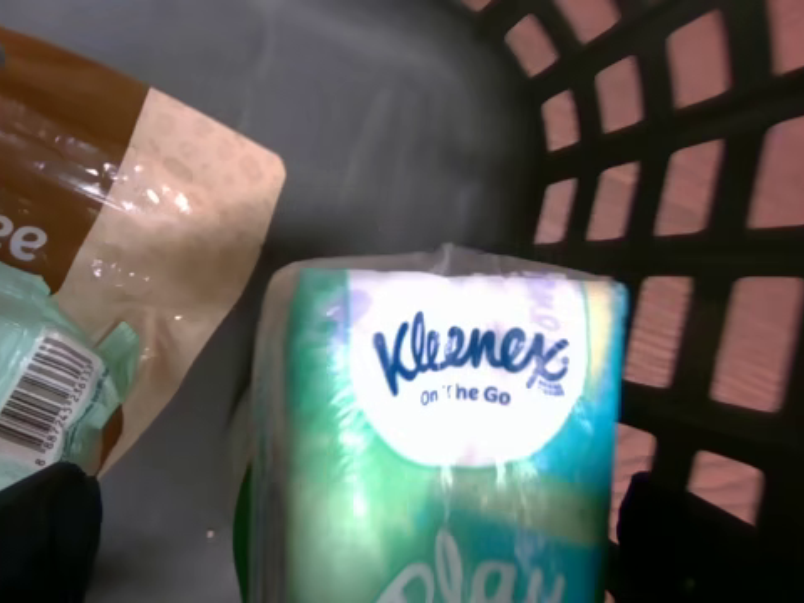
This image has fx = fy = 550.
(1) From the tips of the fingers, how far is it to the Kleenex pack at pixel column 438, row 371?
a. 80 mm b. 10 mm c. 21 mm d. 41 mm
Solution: d. 41 mm
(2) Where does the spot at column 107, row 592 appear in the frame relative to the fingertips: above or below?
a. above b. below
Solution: b. below
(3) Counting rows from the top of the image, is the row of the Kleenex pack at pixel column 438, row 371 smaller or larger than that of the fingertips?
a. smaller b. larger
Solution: a. smaller
